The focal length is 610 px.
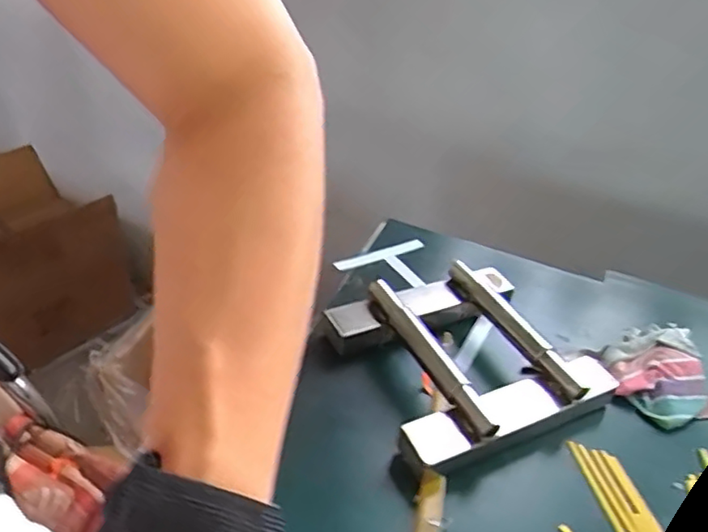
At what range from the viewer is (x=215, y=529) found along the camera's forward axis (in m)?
0.187

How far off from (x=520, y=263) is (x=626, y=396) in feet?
0.643

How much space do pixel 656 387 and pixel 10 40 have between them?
134.5 cm

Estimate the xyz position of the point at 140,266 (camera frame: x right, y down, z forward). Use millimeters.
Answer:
(-504, 1, 1444)

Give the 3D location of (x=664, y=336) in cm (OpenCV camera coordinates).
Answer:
(29.2, 6.7, 57.4)

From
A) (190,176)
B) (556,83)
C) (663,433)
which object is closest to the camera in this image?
(190,176)

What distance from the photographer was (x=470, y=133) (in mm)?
1484

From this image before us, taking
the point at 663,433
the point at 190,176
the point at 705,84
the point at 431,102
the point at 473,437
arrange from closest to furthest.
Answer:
the point at 190,176 → the point at 473,437 → the point at 663,433 → the point at 705,84 → the point at 431,102

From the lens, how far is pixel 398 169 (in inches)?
57.88

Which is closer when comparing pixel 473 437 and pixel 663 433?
pixel 473 437

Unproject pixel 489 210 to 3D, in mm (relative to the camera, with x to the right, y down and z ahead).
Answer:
(303, -124, 1367)

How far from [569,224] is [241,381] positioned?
4.073 feet

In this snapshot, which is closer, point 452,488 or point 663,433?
point 452,488

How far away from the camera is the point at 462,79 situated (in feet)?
4.418

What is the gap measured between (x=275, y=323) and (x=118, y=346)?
0.774 m

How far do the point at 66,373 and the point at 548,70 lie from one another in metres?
1.211

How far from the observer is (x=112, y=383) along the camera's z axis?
903mm

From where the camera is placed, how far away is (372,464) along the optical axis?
1.522ft

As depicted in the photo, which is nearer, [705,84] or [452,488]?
[452,488]

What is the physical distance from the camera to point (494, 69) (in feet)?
4.209

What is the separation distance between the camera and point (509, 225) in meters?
1.365

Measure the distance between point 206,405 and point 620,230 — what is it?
1250 mm

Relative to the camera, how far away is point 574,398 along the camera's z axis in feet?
1.632
